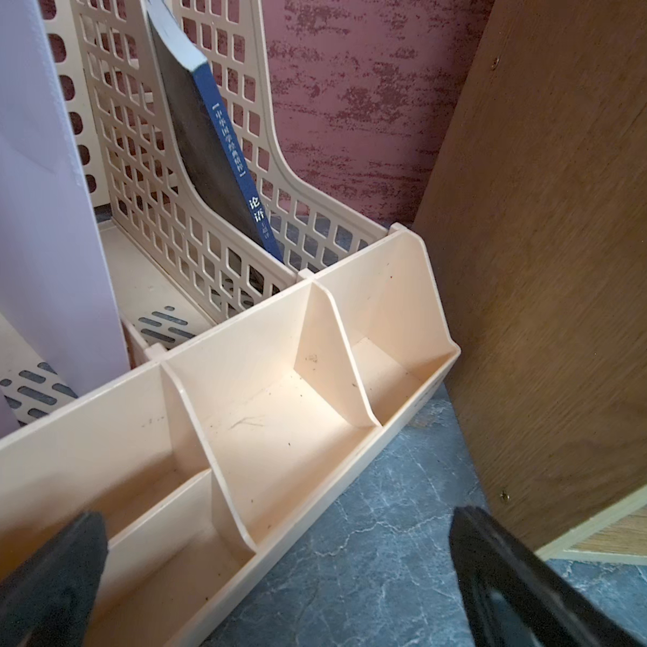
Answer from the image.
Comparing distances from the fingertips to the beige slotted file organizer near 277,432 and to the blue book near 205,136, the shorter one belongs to the beige slotted file organizer.
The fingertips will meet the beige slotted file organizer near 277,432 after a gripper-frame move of 0.001 m left, 0.043 m down and 0.079 m forward.
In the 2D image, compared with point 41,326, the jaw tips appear lower.
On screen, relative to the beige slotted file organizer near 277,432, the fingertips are lower.
